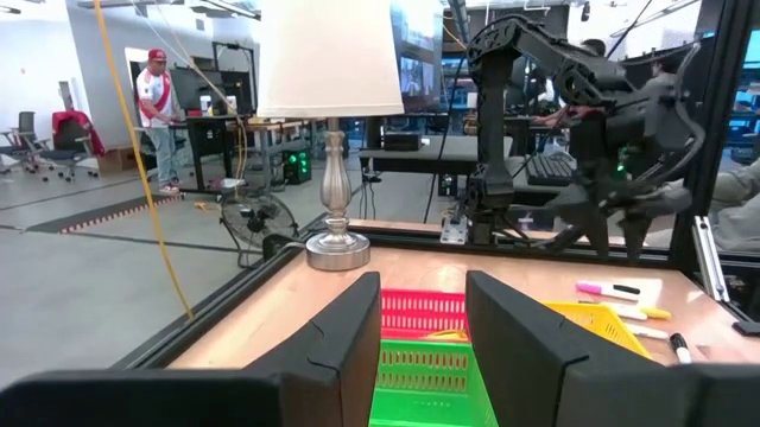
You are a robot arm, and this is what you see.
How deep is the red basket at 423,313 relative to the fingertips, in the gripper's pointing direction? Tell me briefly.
Roughly 14.2 inches ahead of the tips.

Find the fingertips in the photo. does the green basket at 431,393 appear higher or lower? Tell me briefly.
The green basket at 431,393 is lower in the photo.

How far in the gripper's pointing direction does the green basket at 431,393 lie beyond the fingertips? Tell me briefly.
Approx. 8.9 inches.

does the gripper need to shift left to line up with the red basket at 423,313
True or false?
false

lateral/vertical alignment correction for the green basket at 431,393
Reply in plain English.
1.6 inches to the right and 10.3 inches down in the gripper's own frame.

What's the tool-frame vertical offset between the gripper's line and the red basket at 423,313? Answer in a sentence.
Jog 10.0 inches down.

